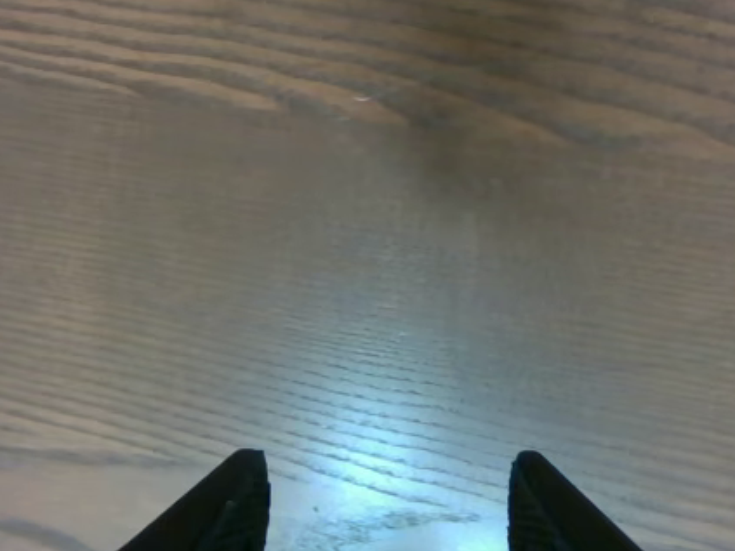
In this picture, how far from the camera is point (226, 171)? In centimetres, please. Leave out the unit.
Answer: 28.0
distance camera point (713, 225)
In centimetres, please. Leave out the unit.
Answer: 25.3
What's the distance to point (259, 139) from the camera position? In centimetres, please. Leave out the unit.
Answer: 27.7
how far away is point (353, 68) from the camera in this shot
In centimetres, please. Leave out the unit.
Answer: 27.0
